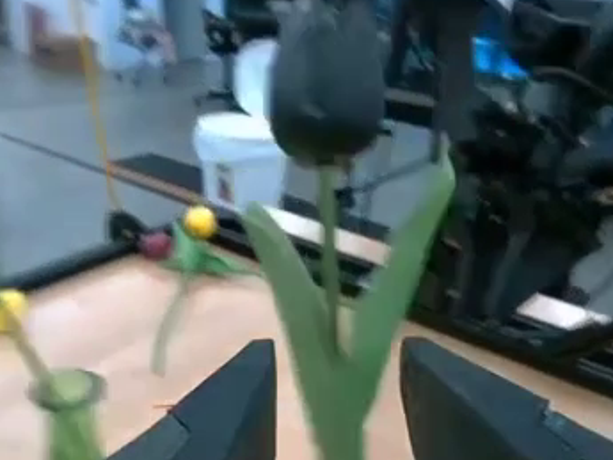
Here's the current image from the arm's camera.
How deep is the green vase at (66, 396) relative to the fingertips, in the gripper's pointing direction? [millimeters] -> Around 171 millimeters forward.
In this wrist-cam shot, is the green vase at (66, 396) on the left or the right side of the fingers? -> It's left for the green vase at (66, 396).
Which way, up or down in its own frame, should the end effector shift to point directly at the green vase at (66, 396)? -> Shift down.
